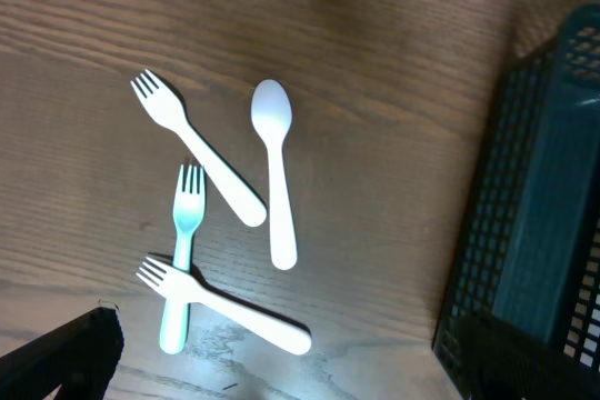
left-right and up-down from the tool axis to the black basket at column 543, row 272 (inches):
right 9 / down 5
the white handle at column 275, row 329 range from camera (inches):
12
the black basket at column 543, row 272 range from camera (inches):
12
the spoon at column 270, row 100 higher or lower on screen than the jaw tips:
higher
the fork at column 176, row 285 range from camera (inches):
12
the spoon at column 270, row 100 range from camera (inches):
12
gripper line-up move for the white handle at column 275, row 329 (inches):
left 0 / down 7
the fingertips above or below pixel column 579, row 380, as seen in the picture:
above
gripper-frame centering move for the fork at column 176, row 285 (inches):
left 4 / down 5
